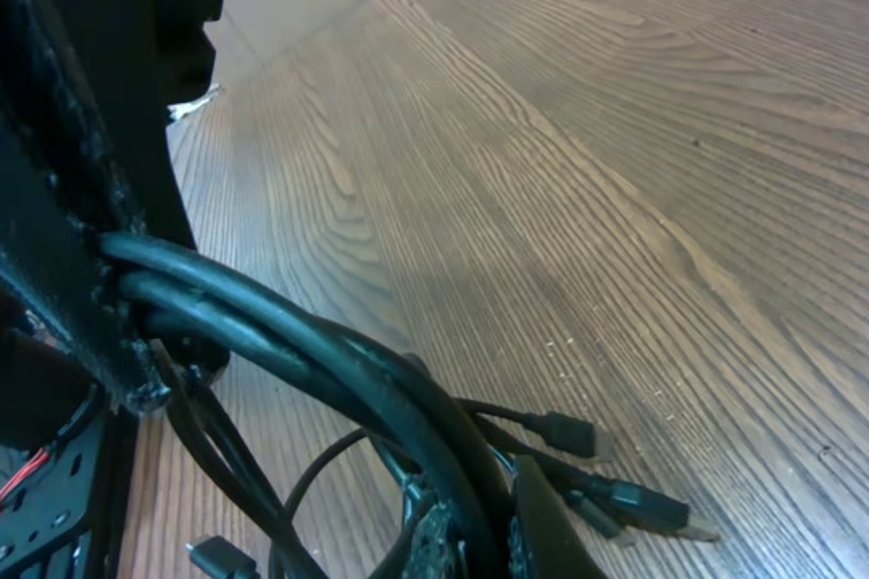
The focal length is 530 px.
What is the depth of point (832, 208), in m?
0.26
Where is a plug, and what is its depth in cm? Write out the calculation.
Location: (569, 434)
Opposite edges: (525, 421), (609, 447)
Apparent size = √((609 − 525)² + (447 − 421)²) = 88 px
Real size ≈ 4.1 cm
Distance = focal length × real size / apparent size = 530 × 4.1 / 88 = 24.7 cm
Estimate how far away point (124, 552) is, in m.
0.30
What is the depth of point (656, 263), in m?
0.28
